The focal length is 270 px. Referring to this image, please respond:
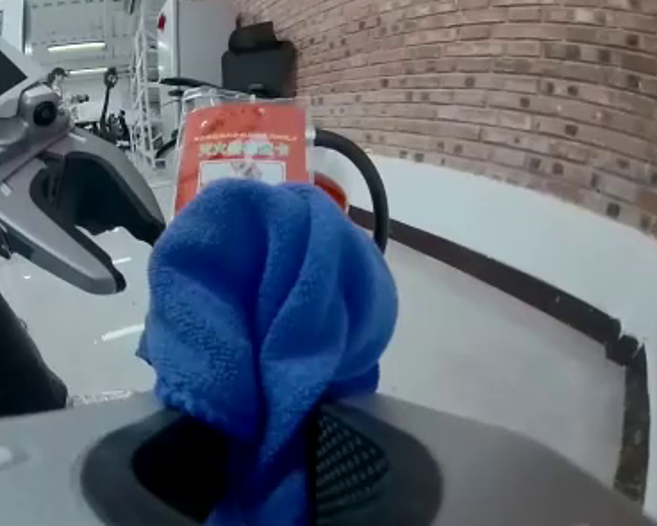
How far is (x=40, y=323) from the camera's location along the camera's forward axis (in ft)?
1.52

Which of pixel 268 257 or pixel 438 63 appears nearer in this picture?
pixel 268 257

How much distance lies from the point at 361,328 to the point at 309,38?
1766 millimetres

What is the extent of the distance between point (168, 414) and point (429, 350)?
2.153 ft

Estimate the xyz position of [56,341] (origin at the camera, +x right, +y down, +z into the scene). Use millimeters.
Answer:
(-639, 211, 437)

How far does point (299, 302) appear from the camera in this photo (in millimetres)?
81

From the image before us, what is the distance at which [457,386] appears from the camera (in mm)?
544

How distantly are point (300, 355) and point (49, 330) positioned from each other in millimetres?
799

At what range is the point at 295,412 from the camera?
0.08 metres

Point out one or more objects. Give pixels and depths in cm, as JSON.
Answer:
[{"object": "blue cloth", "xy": [268, 279], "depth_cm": 8.2}]

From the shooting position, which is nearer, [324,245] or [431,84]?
[324,245]

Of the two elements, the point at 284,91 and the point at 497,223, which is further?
the point at 284,91

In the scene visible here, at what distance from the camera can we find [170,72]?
1513 millimetres

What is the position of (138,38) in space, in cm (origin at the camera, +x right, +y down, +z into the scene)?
(-224.3, -284.8, 215.8)

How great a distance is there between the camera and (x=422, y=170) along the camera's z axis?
1077mm

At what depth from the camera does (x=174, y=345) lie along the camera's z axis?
0.238 feet

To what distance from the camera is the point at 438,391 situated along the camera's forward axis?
529mm

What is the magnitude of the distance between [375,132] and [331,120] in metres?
0.32
